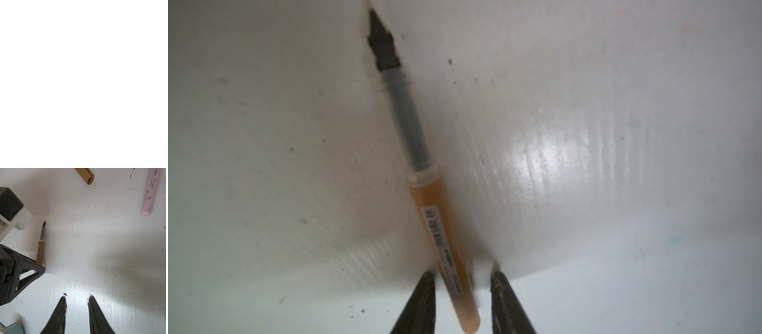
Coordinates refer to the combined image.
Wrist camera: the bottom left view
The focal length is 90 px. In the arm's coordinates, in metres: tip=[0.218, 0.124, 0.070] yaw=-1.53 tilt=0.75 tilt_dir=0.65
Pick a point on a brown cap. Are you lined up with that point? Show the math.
Brown cap: pixel (84, 174)
Where the gripper would land if it went straight down: (94, 286)
Offset right in the picture ≈ -0.008 m
Offset up in the picture ≈ 0.178 m
Picture right, in the arm's axes = (cos(yaw), sin(yaw)) = (cos(-1.53), sin(-1.53)) = (0.041, -0.999)
Picture up, in the arm's axes = (-sin(yaw), cos(yaw)) = (0.999, 0.041)
Move = offset right · picture right + offset up · picture up = -0.008 · (0.041, -0.999) + 0.178 · (0.999, 0.041) = (0.177, 0.015) m
New position = tip + move = (0.218, 0.124) + (0.177, 0.015) = (0.395, 0.139) m
Distance to move = √(0.177² + 0.015²) = 0.178 m
Lined up (within 0.02 m)? 0.178 ≥ 0.02, so no
